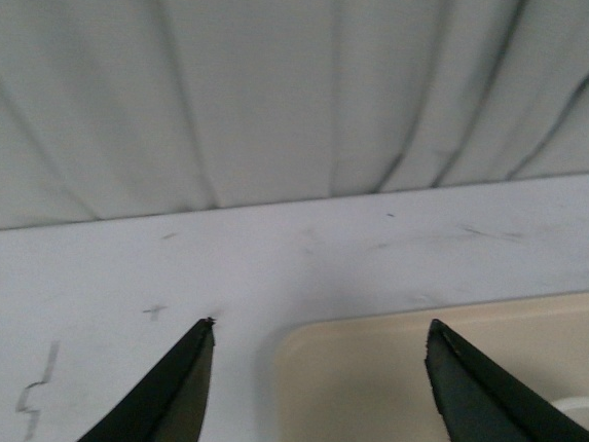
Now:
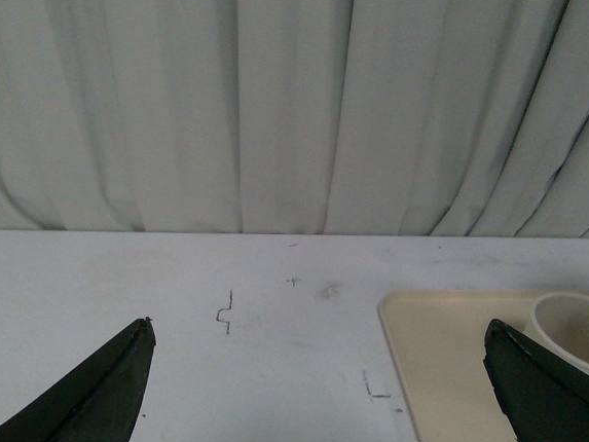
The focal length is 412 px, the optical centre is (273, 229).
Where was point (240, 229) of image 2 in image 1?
[94, 216]
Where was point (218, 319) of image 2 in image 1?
[21, 407]
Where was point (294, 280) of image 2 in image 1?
[157, 308]
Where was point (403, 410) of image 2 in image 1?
out of view
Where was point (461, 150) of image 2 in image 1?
[413, 65]
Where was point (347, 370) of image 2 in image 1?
out of view
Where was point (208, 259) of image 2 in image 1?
[35, 279]
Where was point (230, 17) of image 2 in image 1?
out of view
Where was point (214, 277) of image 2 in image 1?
[36, 315]
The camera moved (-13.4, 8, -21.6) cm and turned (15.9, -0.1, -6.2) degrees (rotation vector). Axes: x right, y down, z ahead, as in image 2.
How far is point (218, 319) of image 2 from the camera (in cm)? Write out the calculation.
Same point in image 1: (21, 407)
Lens distortion: small
With the camera's turn undone = (21, 407) rotated by (-15.9, 0.1, 6.2) degrees = (-49, 529)
Parallax in x = -49 − 218 = -267 px
Pixels from centre = -49 − 273 = -322 px
Depth = (focal length × move right − pixels from centre × move ahead) / parallax = (412 × (-13.4) − (-322) × (-21.6)) / (-267) = (-5520.8 − 6955.2) / (-267) = -12476 / (-267) = 46.7 cm
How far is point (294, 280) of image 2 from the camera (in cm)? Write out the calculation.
Same point in image 1: (157, 308)
Lens distortion: small
With the camera's turn undone = (157, 308) rotated by (-15.9, 0.1, 6.2) degrees = (132, 421)
Parallax in x = 132 − 294 = -162 px
Pixels from centre = 132 − 273 = -141 px
Depth = (focal length × move right − pixels from centre × move ahead) / parallax = (412 × (-13.4) − (-141) × (-21.6)) / (-162) = (-5520.8 − 3045.6) / (-162) = -8566.4 / (-162) = 52.9 cm
